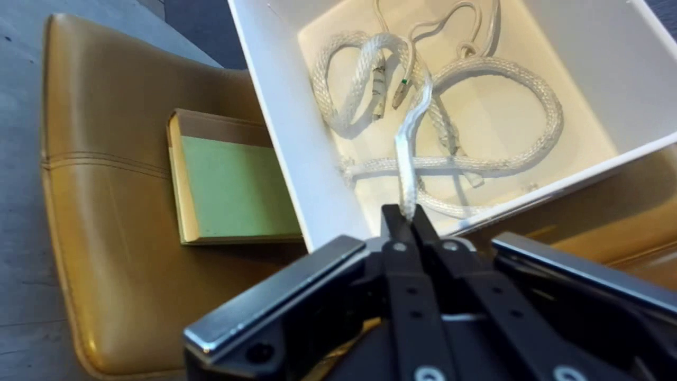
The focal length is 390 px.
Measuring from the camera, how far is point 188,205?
36.7 cm

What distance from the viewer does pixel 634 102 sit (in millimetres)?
332

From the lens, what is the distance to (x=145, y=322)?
0.30m

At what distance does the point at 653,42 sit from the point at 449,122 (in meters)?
0.21

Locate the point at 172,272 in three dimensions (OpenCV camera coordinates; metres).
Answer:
(-0.144, 0.071, 0.339)

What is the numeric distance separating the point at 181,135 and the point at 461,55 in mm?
339

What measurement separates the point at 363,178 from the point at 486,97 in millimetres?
174

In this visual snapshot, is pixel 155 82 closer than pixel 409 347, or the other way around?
pixel 409 347

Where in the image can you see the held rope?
(406, 154)

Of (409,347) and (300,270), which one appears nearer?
(409,347)

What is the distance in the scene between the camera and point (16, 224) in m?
0.42

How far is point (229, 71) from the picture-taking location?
0.56 metres

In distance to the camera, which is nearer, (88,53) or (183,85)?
(88,53)

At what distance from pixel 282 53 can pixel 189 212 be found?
227mm

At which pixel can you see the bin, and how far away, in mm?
(296, 117), 411 mm

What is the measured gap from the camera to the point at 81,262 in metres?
0.29

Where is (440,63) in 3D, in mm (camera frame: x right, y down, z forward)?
(128, -159, 485)

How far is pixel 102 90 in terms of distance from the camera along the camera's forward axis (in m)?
0.37

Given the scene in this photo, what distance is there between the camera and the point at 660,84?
0.950 ft
